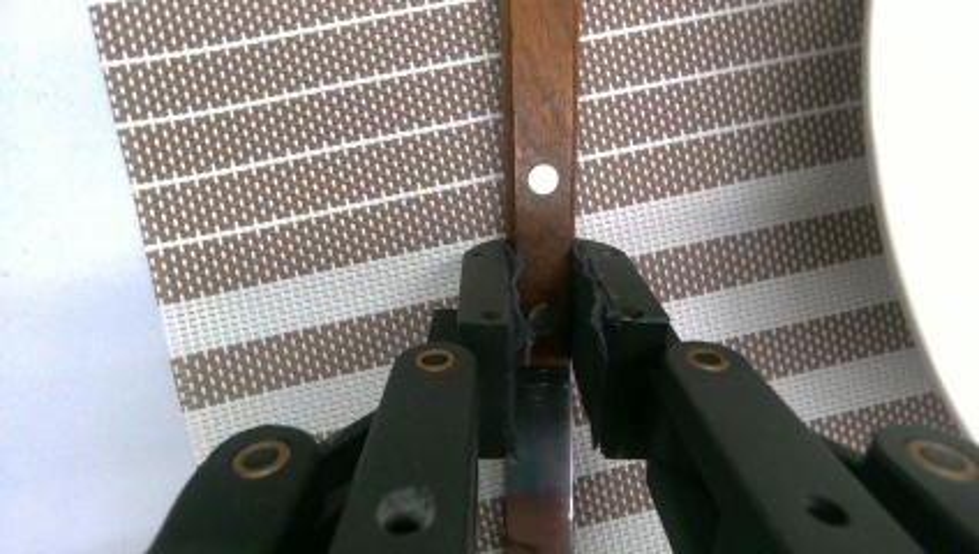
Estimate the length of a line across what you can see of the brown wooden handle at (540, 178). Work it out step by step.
Physical size: about 1.2 cm
Opposite edges: (506, 178), (573, 178)
Apparent size = 573 - 506 = 67 px
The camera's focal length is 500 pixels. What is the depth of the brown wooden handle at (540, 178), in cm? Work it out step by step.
Distance = focal length * physical size / apparent size = 500 * 1.2 / 67 = 9.0 cm
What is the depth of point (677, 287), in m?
0.11
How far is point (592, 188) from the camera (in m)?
0.11
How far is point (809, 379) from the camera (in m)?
0.11
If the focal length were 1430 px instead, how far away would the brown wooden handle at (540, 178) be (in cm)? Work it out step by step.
Distance = focal length * physical size / apparent size = 1430 * 1.2 / 67 = 25.6 cm
